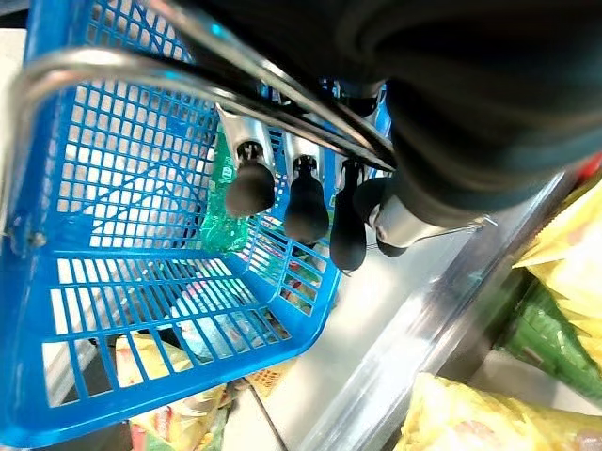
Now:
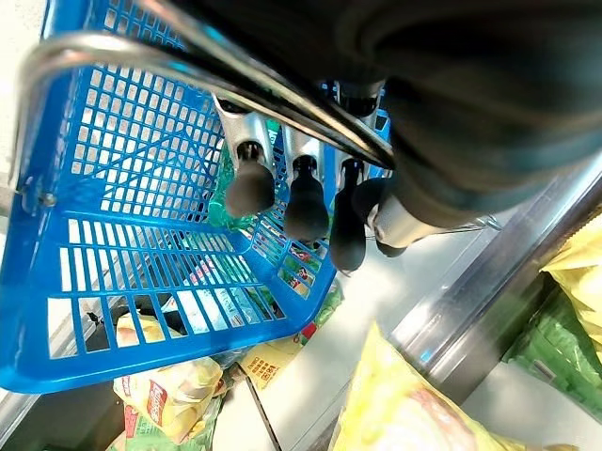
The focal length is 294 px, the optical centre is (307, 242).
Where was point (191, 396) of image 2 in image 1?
[196, 411]
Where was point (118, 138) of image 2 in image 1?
[104, 172]
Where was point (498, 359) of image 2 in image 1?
[489, 346]
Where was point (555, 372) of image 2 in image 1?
[542, 357]
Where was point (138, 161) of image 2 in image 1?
[126, 193]
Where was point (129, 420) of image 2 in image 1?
[136, 438]
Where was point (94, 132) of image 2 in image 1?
[79, 168]
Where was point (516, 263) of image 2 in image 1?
[496, 258]
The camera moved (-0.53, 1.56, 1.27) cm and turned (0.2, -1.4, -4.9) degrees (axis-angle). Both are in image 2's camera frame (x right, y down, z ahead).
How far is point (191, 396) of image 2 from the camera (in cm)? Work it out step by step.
Same point in image 1: (196, 411)
Lens distortion: small
Without the rotation = (196, 411) rotated by (-0.2, 1.4, 4.9) degrees = (190, 401)
Disparity in y = 401 - 396 = 5 px, too small to triangulate
Depth by eye: about 70.4 cm
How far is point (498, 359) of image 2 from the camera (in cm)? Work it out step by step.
Same point in image 1: (489, 346)
Lens distortion: small
Without the rotation = (489, 346) rotated by (-0.2, 1.4, 4.9) degrees = (490, 364)
Disparity in x = 490 - 498 = -8 px, too small to triangulate
Depth by eye: about 42.2 cm
